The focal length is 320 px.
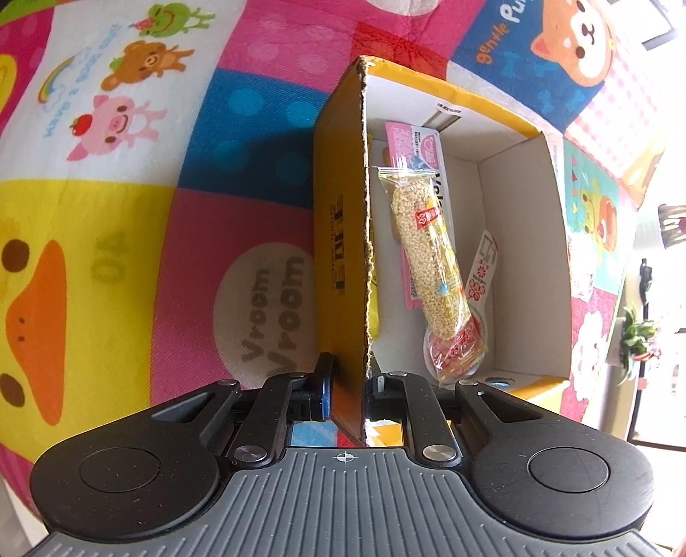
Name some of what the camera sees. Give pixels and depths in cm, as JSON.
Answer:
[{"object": "open cardboard box", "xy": [343, 239], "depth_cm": 13.4}, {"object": "long sesame bar", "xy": [428, 256], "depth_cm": 17.3}, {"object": "pink flat packet", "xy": [411, 142], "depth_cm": 17.6}]

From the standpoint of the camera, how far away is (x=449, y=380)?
0.178 meters

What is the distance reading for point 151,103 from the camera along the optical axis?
0.161m

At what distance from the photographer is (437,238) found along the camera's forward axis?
0.172 m

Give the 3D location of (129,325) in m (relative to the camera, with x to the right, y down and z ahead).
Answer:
(-0.121, 0.025, 0.150)

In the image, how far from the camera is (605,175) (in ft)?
1.230

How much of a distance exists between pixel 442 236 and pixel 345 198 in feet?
0.223

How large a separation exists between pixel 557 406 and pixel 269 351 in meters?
0.327

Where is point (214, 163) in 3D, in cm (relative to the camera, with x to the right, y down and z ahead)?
(-8.0, -7.2, 17.6)

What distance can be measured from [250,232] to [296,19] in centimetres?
19.5

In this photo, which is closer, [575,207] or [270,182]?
[270,182]

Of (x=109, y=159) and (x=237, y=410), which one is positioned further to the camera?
(x=109, y=159)

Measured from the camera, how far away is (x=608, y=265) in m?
0.368

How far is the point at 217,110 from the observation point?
17.8 centimetres

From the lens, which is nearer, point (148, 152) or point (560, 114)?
point (148, 152)

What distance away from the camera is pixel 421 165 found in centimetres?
17.7

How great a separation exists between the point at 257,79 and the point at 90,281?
0.173m

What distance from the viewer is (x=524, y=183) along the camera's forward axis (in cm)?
19.5
